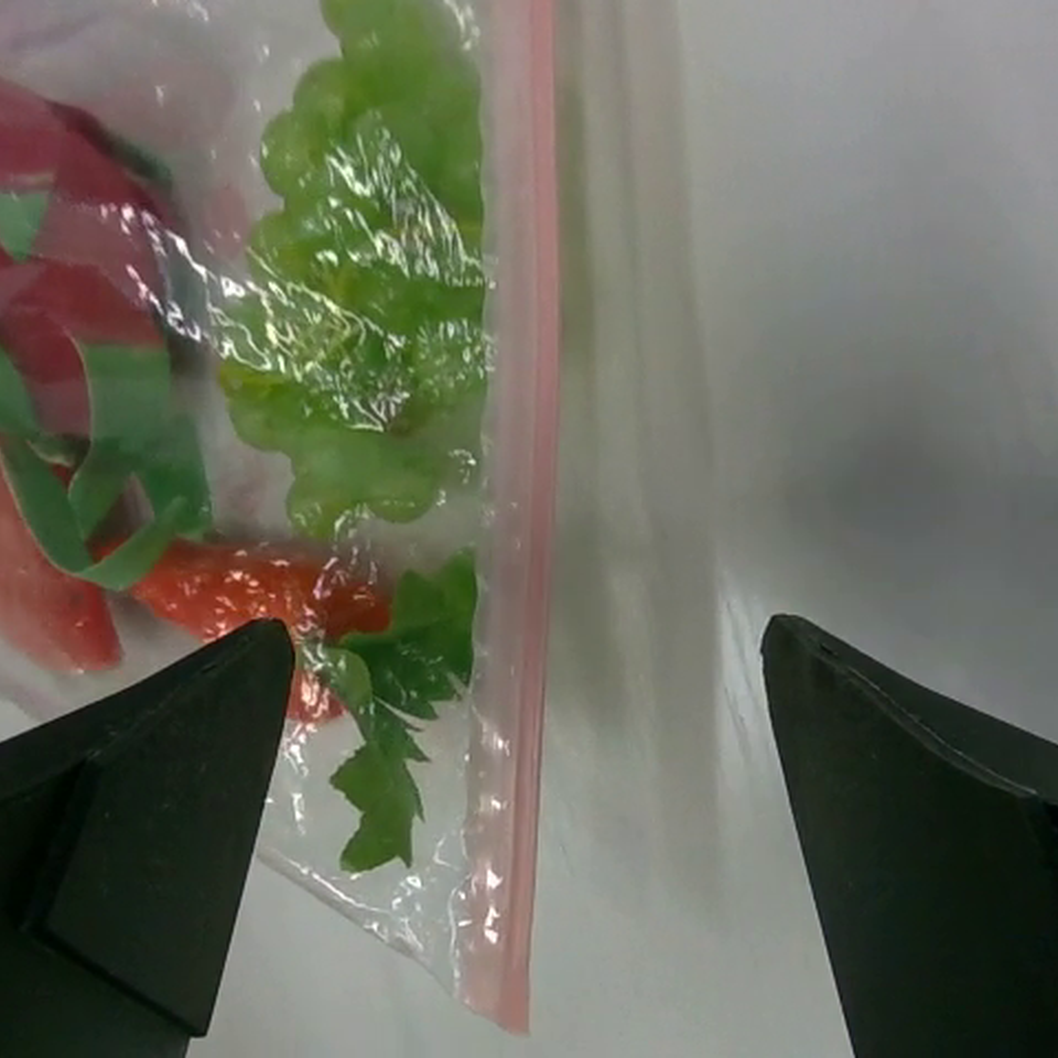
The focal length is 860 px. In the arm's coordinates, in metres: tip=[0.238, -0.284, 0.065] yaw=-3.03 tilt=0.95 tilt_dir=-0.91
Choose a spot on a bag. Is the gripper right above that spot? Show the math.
Bag: pixel (117, 252)
Going straight down, the gripper lands at: (657, 598)
Gap right in the picture ≈ -0.161 m
Gap up in the picture ≈ 0.089 m
Picture right, in the arm's axes = (cos(yaw), sin(yaw)) = (cos(-3.03), sin(-3.03)) = (-0.994, -0.111)
Picture up, in the arm's axes = (-sin(yaw), cos(yaw)) = (0.111, -0.994)
Move = gap right × picture right + gap up × picture up = -0.161 × (-0.994, -0.111) + 0.089 × (0.111, -0.994) = (0.170, -0.071) m
Goal = tip + move = (0.238, -0.284) + (0.170, -0.071) = (0.408, -0.355) m
Distance to move = √(0.170² + (-0.071)²) = 0.184 m
Lined up (within 0.02 m)? 0.184 ≥ 0.02, so no
